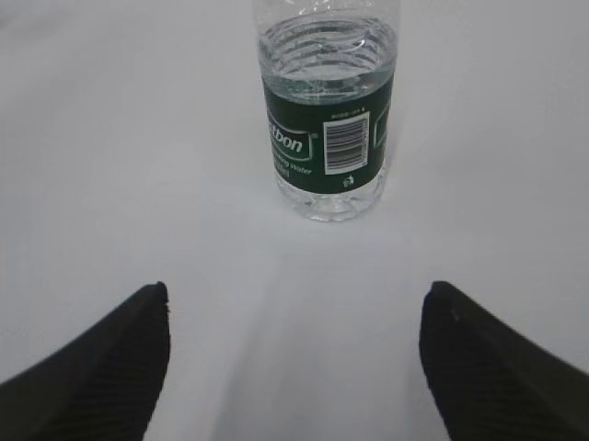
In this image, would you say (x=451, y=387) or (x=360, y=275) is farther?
(x=360, y=275)

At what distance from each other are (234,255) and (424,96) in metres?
0.18

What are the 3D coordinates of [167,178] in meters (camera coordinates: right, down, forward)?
(-0.080, -0.015, 0.278)

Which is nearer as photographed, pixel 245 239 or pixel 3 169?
pixel 245 239

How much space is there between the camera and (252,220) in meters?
0.25

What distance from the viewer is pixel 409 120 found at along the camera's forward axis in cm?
29.8

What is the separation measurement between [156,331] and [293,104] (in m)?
0.12

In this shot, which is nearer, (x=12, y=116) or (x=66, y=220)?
(x=66, y=220)

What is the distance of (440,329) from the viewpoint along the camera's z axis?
10.0cm

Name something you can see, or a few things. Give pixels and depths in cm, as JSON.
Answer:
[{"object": "bottle", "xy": [329, 120], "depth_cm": 19.0}]

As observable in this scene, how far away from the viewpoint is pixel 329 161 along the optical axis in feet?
0.68

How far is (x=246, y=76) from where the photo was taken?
35.2 cm

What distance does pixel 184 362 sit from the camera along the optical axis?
19.4cm

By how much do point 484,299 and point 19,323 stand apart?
215 mm

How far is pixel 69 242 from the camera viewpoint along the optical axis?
0.25 meters

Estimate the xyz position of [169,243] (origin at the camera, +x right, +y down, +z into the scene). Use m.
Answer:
(-0.068, 0.022, 0.242)

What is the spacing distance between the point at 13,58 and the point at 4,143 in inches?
5.06

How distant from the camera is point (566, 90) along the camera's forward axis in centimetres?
30.6
